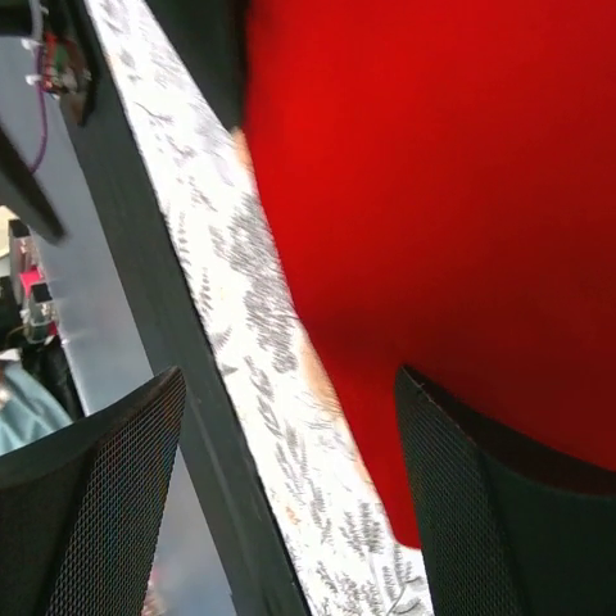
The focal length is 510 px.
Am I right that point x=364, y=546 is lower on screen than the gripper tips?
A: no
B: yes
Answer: B
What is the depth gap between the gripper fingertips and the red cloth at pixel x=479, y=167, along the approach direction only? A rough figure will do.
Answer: 3 cm.
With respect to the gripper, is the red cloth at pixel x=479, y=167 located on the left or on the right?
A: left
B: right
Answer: B
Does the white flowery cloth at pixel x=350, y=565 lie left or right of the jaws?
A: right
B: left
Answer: A
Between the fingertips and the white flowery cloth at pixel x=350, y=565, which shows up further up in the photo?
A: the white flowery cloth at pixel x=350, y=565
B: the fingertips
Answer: B
